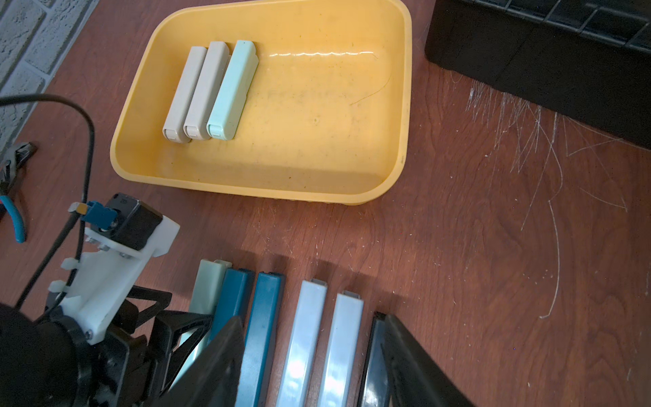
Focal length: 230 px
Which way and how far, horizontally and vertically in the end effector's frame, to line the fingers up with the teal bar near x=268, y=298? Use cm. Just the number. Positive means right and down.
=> (-5.3, 10.8)
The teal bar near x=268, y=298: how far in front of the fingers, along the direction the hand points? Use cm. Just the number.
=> 11.1
